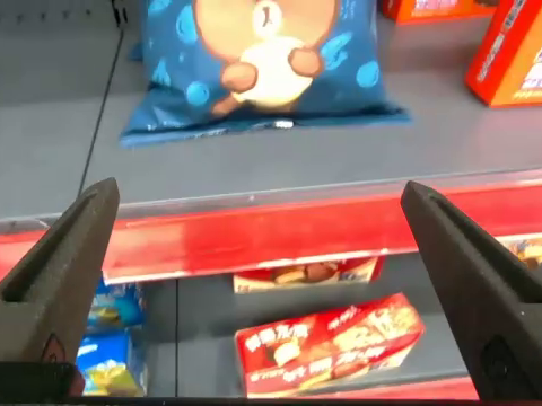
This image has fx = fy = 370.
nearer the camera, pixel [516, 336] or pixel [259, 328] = pixel [516, 336]
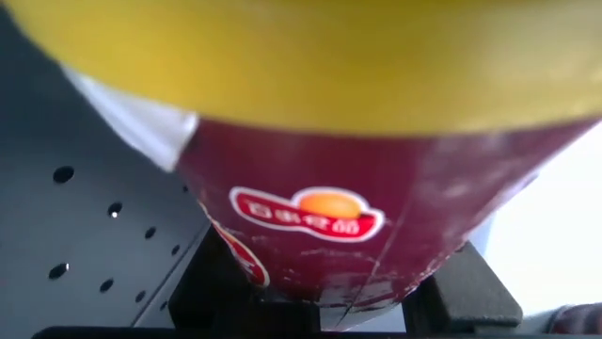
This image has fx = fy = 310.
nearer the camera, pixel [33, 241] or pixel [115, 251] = pixel [33, 241]
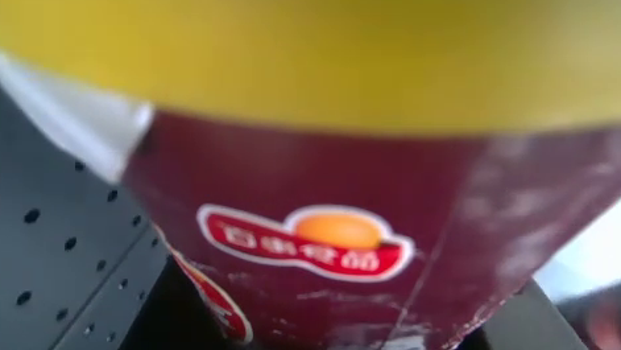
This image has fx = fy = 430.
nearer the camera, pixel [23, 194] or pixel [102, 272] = pixel [23, 194]
